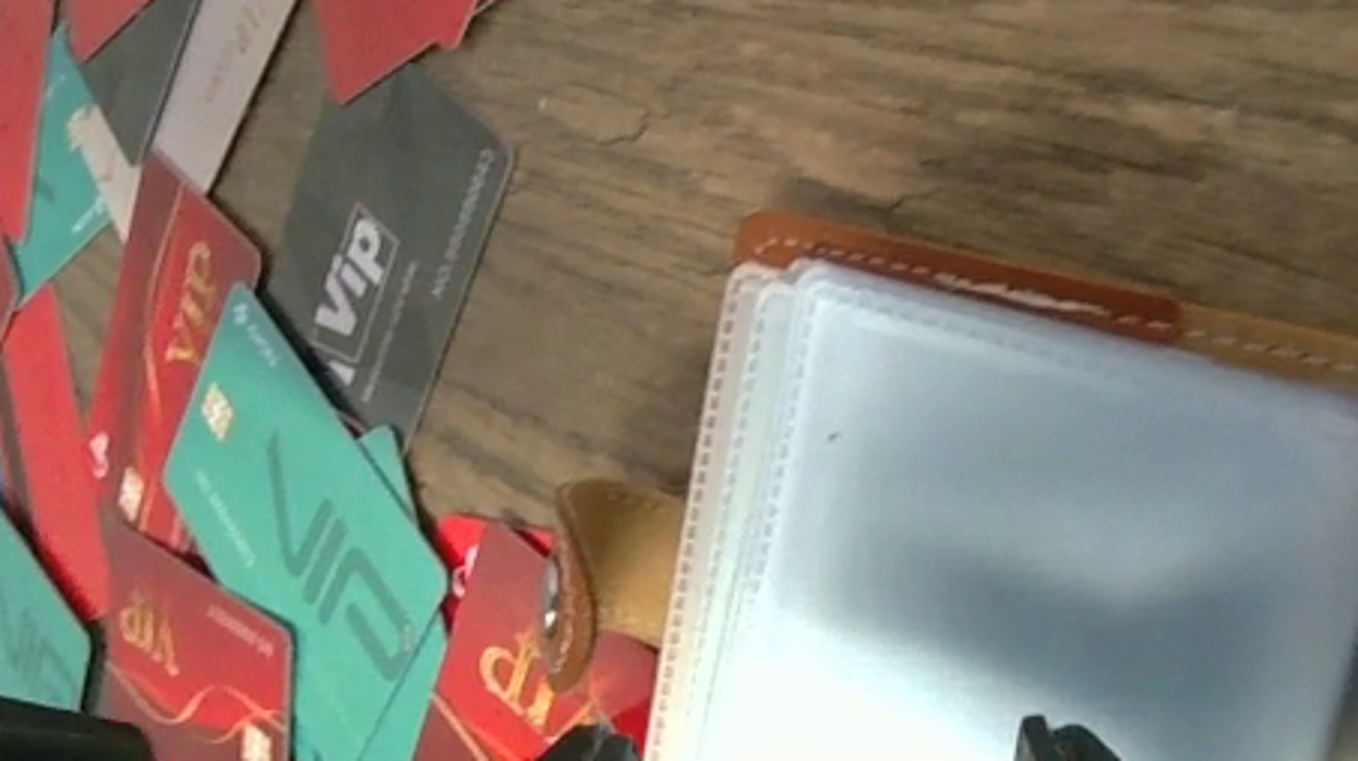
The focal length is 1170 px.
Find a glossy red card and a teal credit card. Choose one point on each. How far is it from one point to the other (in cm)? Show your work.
Glossy red card: pixel (49, 492), depth ≈ 29.7 cm
Teal credit card: pixel (295, 522), depth ≈ 22.1 cm
Difference across the image ≈ 9.7 cm
Depth difference = 29.7 - 22.1 = 7.6 cm
Total distance = √(difference across the image² + depth difference²) = √(9.7² + 7.6²) = 12.3 cm
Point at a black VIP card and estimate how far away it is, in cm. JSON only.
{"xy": [403, 181], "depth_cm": 20.1}
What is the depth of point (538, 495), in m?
0.183
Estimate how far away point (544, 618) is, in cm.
18.0
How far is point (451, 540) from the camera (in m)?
0.196
